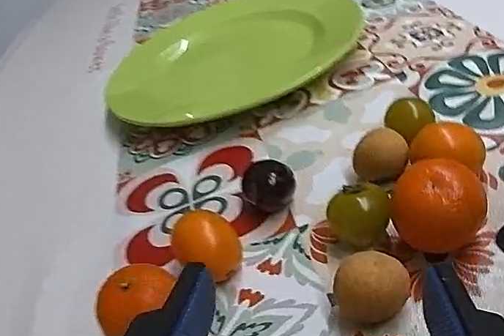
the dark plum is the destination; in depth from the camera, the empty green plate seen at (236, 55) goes closer
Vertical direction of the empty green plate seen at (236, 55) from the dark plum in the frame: up
